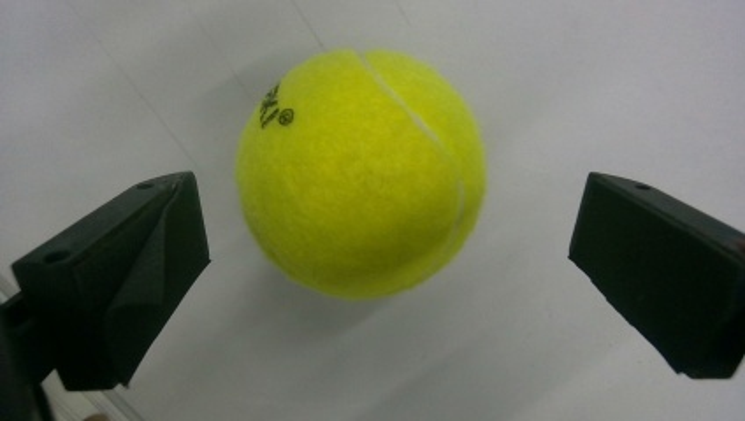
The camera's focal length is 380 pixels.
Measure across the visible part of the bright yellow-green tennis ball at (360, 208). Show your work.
True size ~ 5.6 cm
Opposite edges: (360, 53), (360, 297)
Apparent size = 297 - 53 = 244 px
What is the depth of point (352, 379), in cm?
15.1
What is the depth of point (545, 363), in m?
0.162
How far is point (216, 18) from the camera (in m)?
0.125
